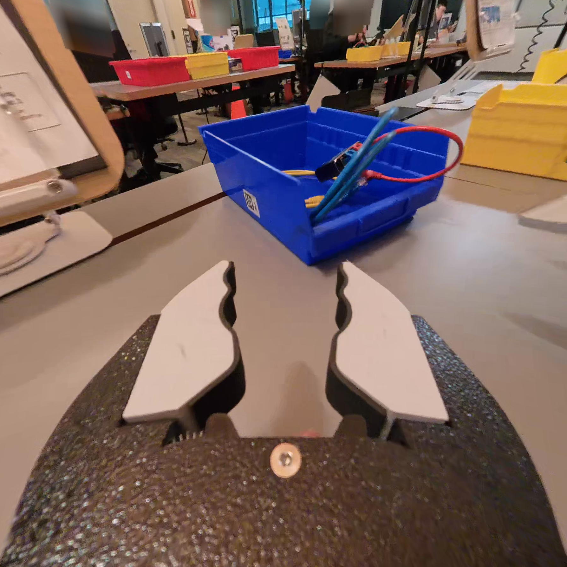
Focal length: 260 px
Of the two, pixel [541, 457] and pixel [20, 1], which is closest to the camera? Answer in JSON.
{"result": "pixel [541, 457]"}

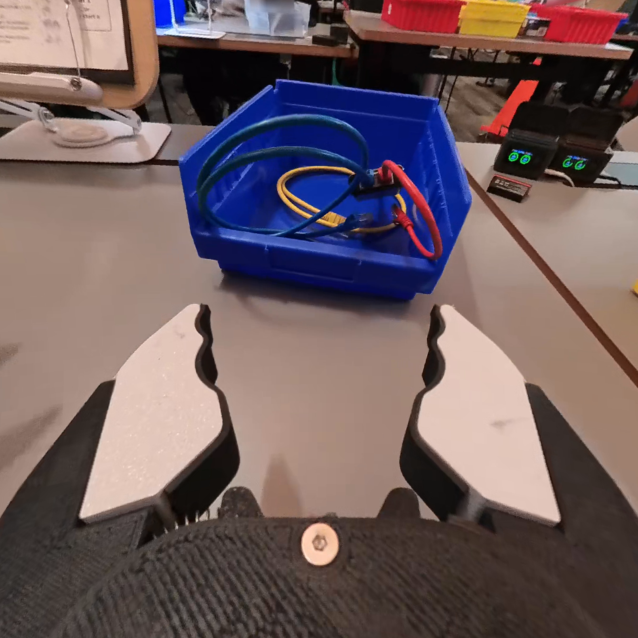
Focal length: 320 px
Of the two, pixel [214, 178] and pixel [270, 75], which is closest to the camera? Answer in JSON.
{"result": "pixel [214, 178]"}

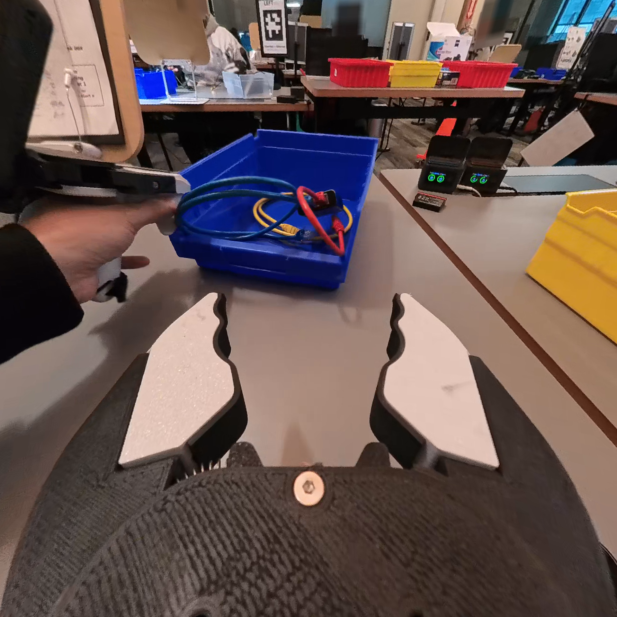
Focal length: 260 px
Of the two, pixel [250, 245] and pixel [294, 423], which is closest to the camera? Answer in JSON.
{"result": "pixel [294, 423]"}

